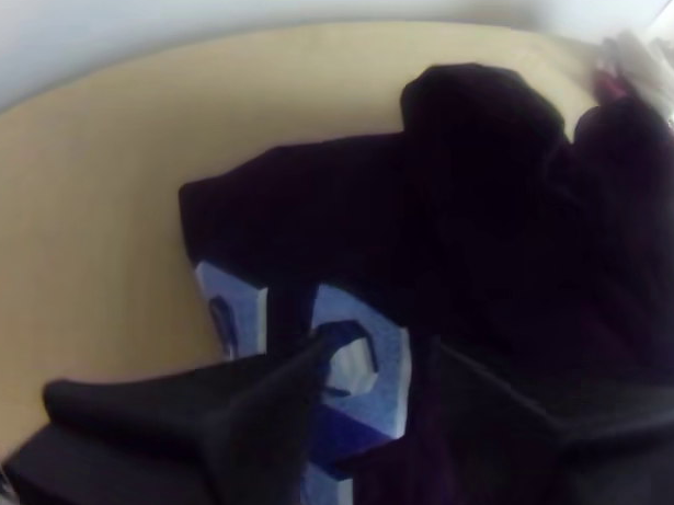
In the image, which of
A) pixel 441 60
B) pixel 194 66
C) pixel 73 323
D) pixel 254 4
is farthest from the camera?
pixel 254 4

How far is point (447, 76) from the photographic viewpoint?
0.549ft

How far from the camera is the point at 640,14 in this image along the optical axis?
540 mm

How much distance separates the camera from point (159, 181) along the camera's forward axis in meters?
0.234

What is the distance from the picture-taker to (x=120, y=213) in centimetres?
22.2

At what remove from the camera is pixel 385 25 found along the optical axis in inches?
13.29

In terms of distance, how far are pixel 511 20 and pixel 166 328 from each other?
27.31 inches

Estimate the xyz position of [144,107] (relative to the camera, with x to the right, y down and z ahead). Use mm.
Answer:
(-154, -112, 254)

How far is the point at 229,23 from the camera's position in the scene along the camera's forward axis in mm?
393

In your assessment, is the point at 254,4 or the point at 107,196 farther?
the point at 254,4

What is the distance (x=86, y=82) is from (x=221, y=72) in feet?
0.431

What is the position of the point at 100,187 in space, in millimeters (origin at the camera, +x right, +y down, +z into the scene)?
(-167, -44, 225)

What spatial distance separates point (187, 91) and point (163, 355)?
0.653 ft

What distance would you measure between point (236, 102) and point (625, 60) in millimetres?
520

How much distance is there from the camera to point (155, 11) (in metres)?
0.330

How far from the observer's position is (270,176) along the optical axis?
0.615 ft

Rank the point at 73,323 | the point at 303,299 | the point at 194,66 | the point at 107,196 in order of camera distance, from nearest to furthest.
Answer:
1. the point at 303,299
2. the point at 73,323
3. the point at 107,196
4. the point at 194,66

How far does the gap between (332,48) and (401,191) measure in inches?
7.96

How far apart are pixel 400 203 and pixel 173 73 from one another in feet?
0.751

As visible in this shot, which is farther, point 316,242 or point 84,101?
point 84,101

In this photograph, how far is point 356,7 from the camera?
43.5 centimetres

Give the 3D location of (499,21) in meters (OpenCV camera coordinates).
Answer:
(0.272, -0.408, 0.527)

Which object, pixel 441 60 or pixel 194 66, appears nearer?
pixel 194 66
